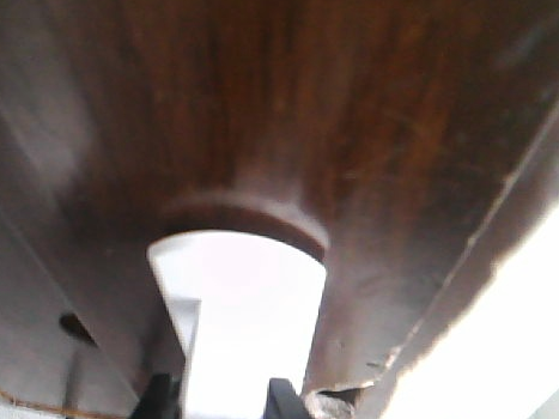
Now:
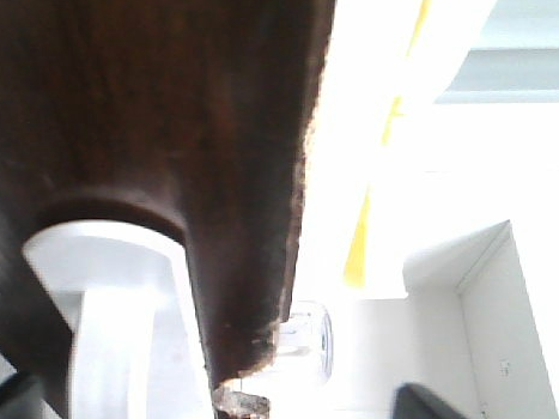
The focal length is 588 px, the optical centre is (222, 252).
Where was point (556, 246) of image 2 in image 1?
out of view
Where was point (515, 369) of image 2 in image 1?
out of view
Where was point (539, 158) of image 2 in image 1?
out of view
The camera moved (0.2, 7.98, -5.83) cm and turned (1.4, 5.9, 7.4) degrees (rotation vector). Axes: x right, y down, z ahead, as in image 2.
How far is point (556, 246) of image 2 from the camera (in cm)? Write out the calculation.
Match in image 1: out of view, so can't triangulate
Depth by eye ≈ 124.5 cm
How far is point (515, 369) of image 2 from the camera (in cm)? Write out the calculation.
Match in image 1: out of view, so can't triangulate
Depth by eye ≈ 127.3 cm
